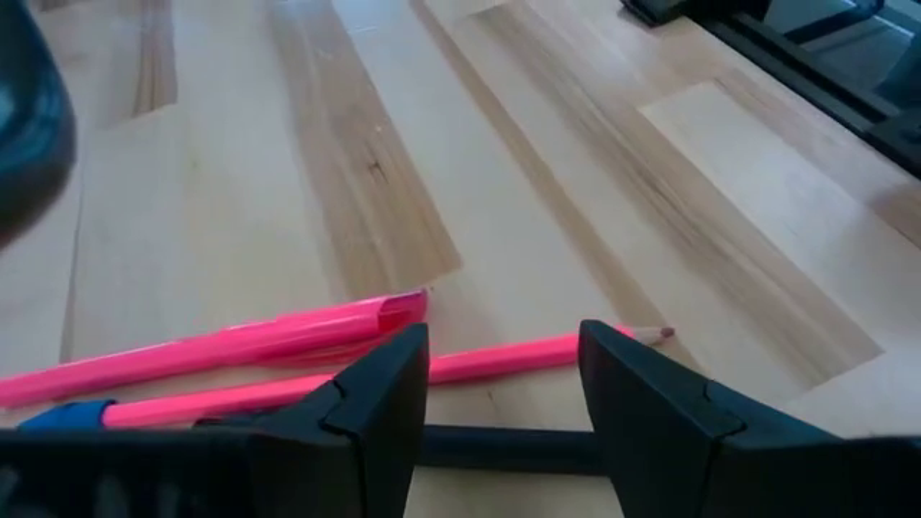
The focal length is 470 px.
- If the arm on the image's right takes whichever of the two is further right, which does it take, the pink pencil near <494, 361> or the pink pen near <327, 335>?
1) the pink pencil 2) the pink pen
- 1) the pink pencil
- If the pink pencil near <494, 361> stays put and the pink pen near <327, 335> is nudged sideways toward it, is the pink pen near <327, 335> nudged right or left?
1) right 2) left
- 1) right
